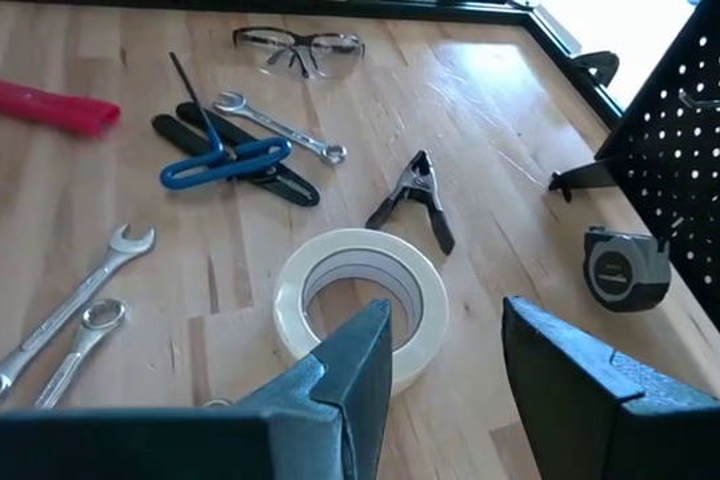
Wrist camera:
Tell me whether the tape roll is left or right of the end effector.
left
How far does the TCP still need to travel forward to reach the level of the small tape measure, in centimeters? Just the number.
18.9
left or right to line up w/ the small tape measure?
right
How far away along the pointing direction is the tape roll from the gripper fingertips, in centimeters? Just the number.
20.2
